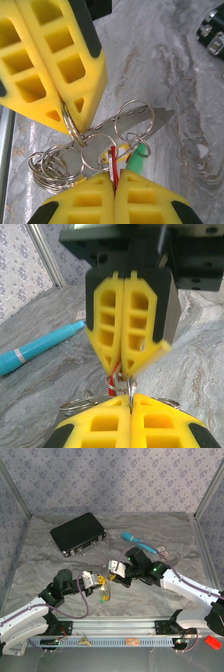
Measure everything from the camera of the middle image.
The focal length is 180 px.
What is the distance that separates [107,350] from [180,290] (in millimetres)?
492

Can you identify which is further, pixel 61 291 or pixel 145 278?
pixel 61 291

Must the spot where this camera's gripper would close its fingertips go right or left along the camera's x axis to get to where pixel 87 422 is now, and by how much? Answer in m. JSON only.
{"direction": "left", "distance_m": 0.018}

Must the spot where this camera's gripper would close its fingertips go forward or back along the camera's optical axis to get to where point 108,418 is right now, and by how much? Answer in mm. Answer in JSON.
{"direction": "back", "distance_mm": 20}

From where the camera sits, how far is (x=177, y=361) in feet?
1.108

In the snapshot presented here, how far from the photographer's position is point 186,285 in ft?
0.435

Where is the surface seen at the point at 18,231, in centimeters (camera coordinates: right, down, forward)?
(-35.6, -39.6, 72.1)

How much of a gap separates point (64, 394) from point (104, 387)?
7.9cm

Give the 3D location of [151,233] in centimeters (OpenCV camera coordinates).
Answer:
(2.0, -5.2, 9.2)

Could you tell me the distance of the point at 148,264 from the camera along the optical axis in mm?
92

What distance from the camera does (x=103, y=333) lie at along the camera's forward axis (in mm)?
116

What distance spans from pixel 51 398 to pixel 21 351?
14.9 centimetres

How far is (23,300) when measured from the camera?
0.749m

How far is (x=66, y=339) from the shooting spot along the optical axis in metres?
0.485

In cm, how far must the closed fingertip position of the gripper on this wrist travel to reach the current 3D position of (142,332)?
3.9

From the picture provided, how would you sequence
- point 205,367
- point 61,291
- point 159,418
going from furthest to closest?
point 61,291 > point 205,367 > point 159,418

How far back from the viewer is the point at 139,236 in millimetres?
95

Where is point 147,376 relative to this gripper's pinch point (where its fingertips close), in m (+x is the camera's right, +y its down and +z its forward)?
(0.055, 0.039, 0.238)

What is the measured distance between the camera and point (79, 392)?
0.344 meters

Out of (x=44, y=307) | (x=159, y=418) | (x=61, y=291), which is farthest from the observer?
(x=61, y=291)

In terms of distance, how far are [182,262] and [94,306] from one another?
0.205 ft

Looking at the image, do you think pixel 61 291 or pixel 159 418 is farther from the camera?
pixel 61 291

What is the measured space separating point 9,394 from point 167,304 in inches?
15.92

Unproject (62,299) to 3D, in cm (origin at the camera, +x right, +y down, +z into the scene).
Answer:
(-18.0, -13.3, 69.1)

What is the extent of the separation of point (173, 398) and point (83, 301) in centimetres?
46.0

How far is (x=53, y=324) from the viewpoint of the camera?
56.8 cm
